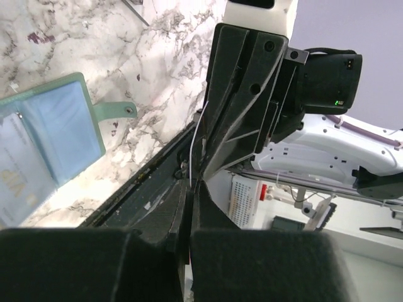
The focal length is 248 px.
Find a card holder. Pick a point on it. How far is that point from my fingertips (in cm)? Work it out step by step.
Where the fingertips would meet: pixel (192, 185), depth ~ 14.9 cm
Card holder: pixel (56, 132), depth ~ 24.2 cm
Forward = object depth - fingertip depth = 24.2 - 14.9 = 9.3 cm
Right of the fingertips ~ -13.8 cm
Down from the fingertips ~ -4.0 cm
Straight-line distance = sqrt(forward**2 + right**2 + down**2) = sqrt(9.3**2 + (-13.8)**2 + (-4.0)**2) = 17.1 cm
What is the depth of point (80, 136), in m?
0.270
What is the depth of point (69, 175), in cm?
26.7
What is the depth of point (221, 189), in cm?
91.4
